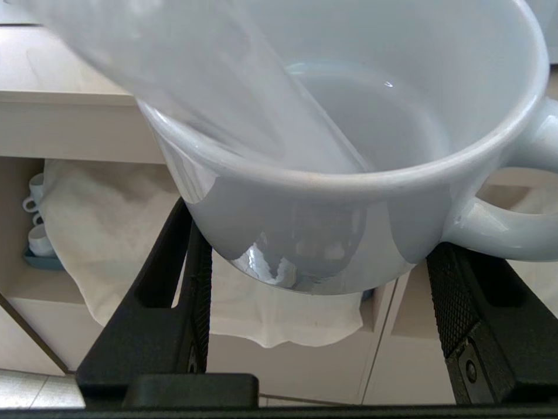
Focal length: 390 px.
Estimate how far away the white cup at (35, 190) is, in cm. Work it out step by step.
Real size ≈ 9.8 cm
Endpoints: (28, 212), (41, 173)
Size in the image = √((41 - 28)² + (212 - 173)²) = 41 px
Distance = focal length × real size / size in the image = 390 × 9.8 / 41 = 93.2 cm
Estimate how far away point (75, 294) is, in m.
0.83
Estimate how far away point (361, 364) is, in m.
0.84
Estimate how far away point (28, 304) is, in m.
0.84
